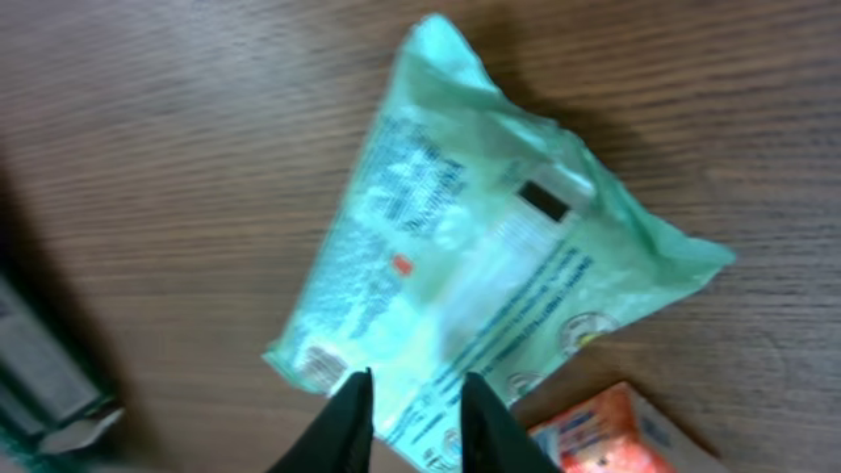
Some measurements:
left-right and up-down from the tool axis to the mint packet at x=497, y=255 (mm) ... right by 17 and up by 30
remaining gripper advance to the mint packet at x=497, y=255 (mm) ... 8
